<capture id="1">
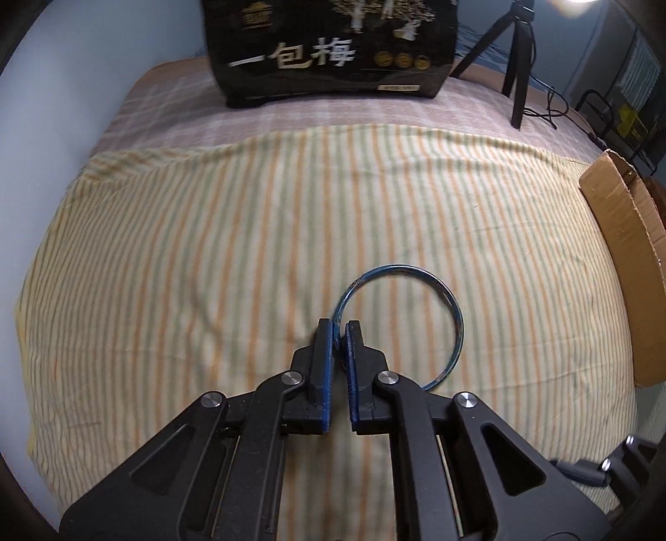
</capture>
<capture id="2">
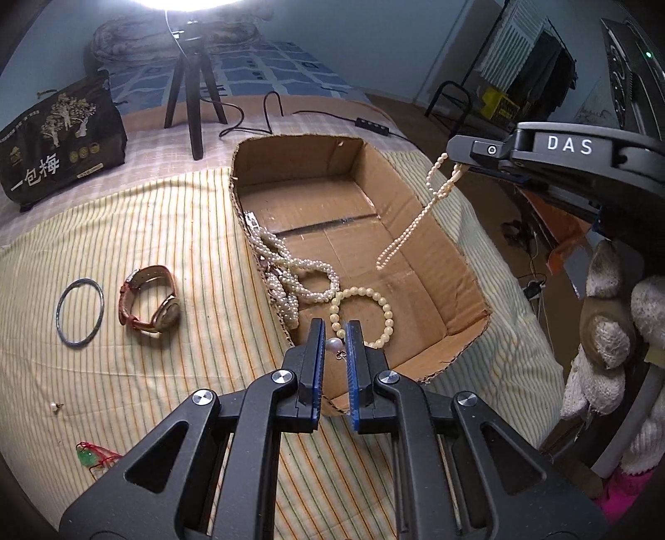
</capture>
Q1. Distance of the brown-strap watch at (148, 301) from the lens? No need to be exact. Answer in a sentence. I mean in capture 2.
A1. The camera sees the brown-strap watch at (148, 301) at a depth of 182 mm.

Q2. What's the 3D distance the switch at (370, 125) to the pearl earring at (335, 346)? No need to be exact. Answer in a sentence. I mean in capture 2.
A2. A straight line from the switch at (370, 125) to the pearl earring at (335, 346) would be 435 mm long.

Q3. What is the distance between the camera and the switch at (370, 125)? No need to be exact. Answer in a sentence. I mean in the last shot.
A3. Looking through the camera, the switch at (370, 125) is about 459 mm away.

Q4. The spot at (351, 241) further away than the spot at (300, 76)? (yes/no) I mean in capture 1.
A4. no

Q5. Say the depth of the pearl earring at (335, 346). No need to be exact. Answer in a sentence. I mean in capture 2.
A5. The pearl earring at (335, 346) lies at roughly 204 mm from the camera.

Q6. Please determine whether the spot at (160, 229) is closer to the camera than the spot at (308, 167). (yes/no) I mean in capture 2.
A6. yes

